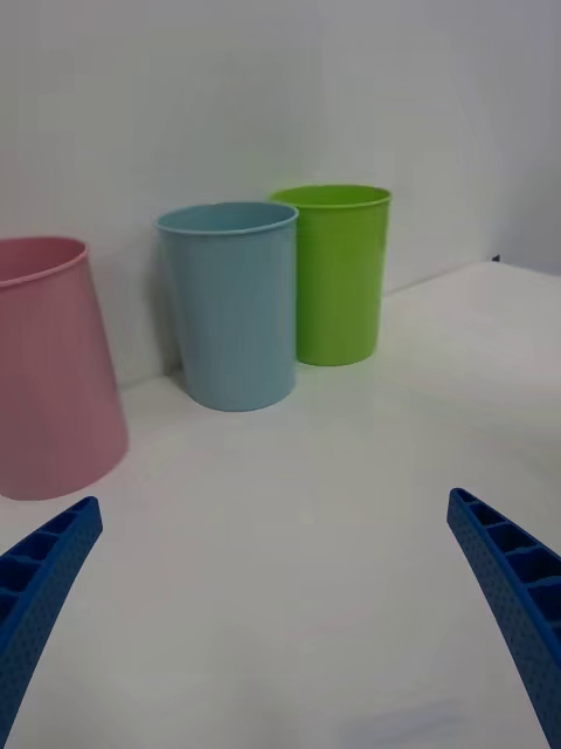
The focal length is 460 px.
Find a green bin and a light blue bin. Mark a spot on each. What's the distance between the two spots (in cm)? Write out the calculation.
Green bin: pixel (338, 275), depth ≈ 58.3 cm
Light blue bin: pixel (231, 306), depth ≈ 49.8 cm
Offset across the image ≈ 13.6 cm
Depth offset = 58.3 − 49.8 = 8.5 cm
Distance = √(offset across the image² + depth offset²) = √(13.6² + 8.5²) = 16.0 cm
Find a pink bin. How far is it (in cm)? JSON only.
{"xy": [53, 375], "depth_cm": 40.4}
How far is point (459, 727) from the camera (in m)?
0.267
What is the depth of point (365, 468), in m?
0.475
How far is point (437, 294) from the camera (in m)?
0.854
